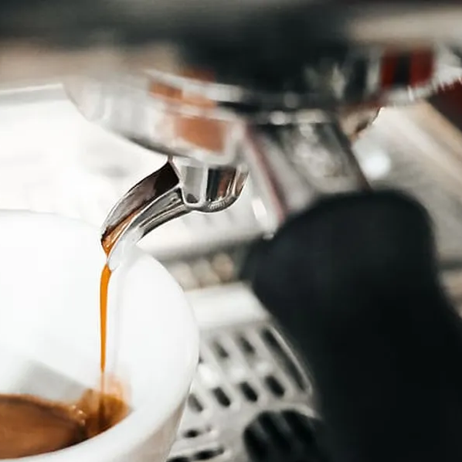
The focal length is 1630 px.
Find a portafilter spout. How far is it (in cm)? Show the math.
Location: (168, 202)
Opposite edges: (101, 236), (239, 166)
Size in pixels = √((239 - 101)² + (236 - 166)²) = 155 px
Real size ≈ 3.0 cm
Depth = focal length · real size / size in pixels = 1630 · 3.0 / 155 = 31.5 cm
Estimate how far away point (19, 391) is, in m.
0.358
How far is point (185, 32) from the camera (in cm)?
25.6
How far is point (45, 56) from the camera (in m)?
0.256
